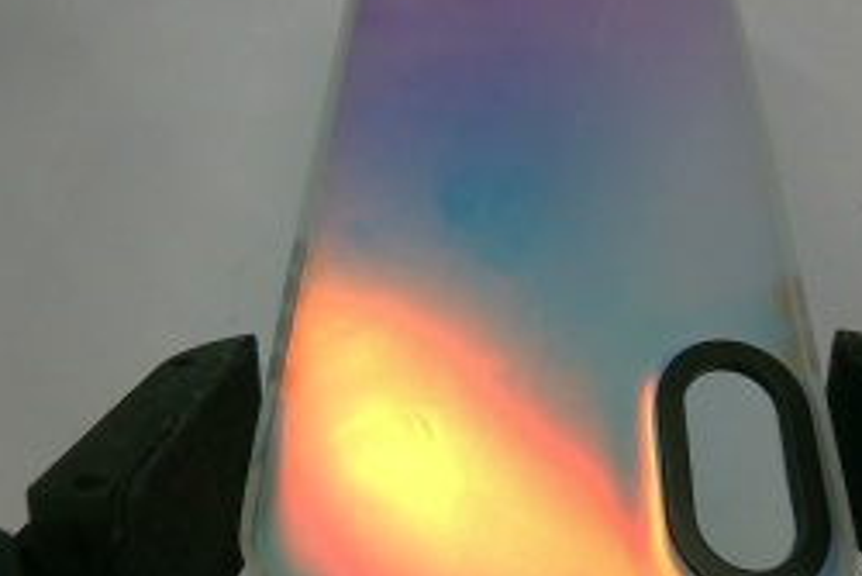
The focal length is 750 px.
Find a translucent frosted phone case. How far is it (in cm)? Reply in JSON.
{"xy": [543, 270], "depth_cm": 9.4}
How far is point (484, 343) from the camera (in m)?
0.09
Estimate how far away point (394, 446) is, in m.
0.08
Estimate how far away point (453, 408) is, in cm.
8.5
